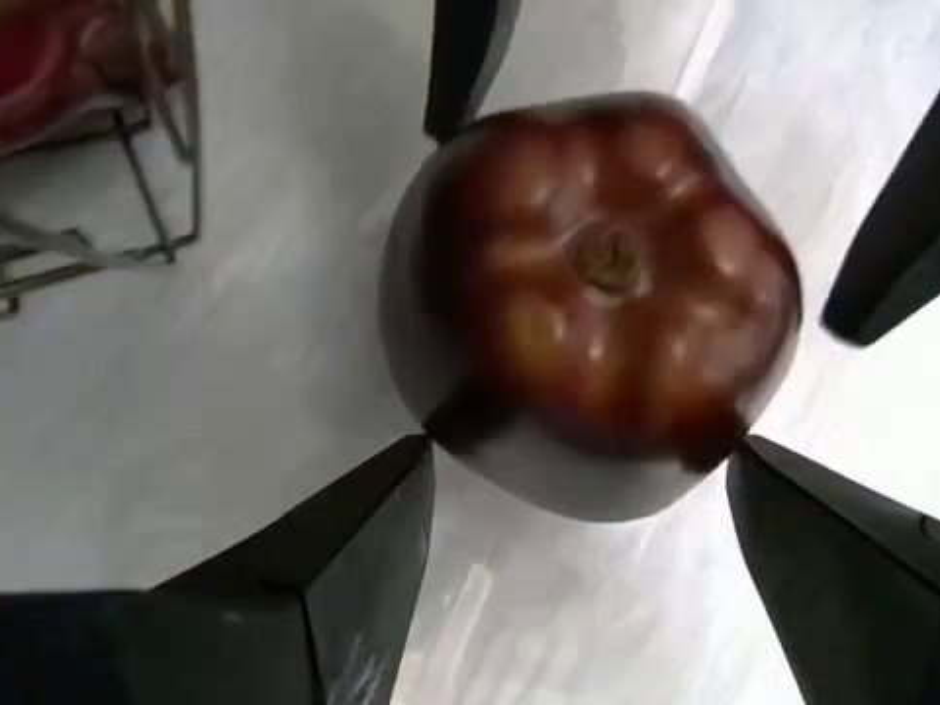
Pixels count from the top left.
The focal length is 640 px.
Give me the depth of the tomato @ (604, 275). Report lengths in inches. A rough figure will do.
3 in

